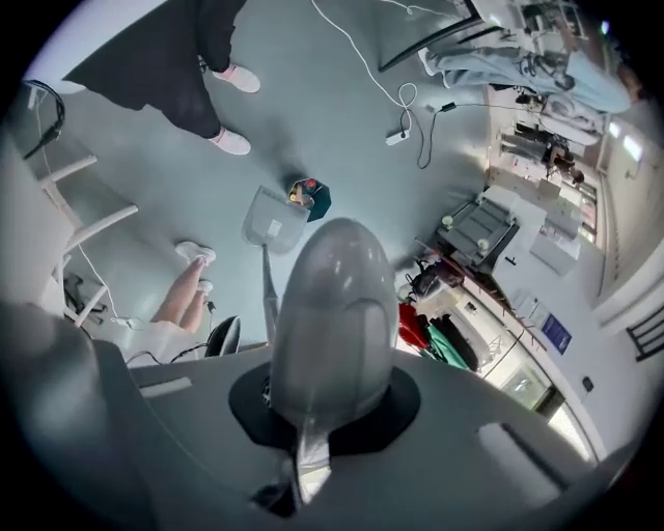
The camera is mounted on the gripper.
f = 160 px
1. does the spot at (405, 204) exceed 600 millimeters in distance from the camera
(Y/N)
Y.
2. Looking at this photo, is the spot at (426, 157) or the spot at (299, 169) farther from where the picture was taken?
The spot at (426, 157).
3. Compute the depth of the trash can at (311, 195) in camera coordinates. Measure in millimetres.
898 millimeters.
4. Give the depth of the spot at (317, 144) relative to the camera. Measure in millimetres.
825 millimeters.
